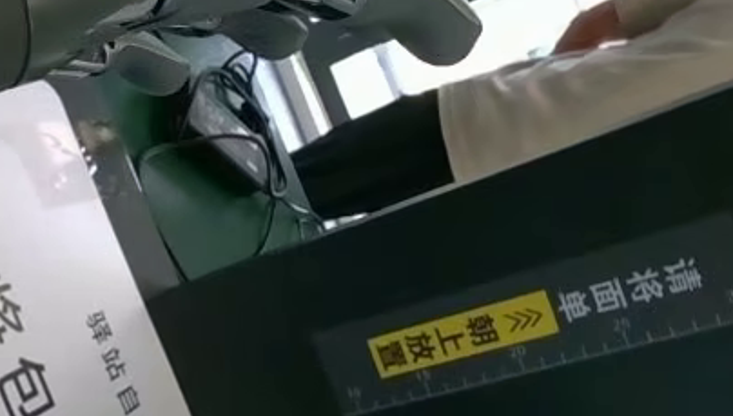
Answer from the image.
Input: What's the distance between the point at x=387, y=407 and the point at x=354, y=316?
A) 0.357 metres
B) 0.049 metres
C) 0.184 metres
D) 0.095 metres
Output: B
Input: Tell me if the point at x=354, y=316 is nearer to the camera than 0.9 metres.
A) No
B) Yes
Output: B
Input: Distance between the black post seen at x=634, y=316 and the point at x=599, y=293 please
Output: 0.018 metres
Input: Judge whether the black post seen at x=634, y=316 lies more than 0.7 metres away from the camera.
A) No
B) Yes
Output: A
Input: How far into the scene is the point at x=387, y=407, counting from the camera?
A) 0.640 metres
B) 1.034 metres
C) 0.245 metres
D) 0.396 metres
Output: D
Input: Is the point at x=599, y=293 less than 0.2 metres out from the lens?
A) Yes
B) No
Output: B
